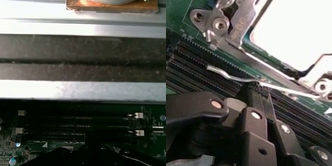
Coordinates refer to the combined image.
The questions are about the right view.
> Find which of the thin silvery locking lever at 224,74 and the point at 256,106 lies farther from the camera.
thin silvery locking lever at 224,74
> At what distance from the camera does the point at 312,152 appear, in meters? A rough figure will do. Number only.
0.12
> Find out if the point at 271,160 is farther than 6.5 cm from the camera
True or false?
True
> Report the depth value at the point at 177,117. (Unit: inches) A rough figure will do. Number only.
4
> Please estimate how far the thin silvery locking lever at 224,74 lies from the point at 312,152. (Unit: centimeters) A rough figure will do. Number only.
7
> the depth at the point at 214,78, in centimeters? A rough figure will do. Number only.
17
